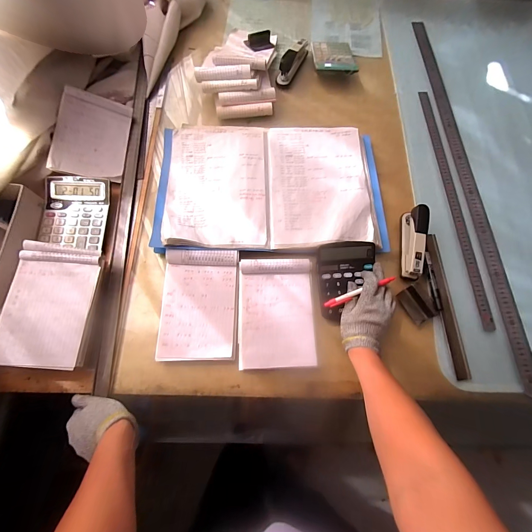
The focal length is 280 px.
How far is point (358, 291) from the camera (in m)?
0.498
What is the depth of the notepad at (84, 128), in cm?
62.9
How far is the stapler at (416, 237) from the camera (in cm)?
57.0
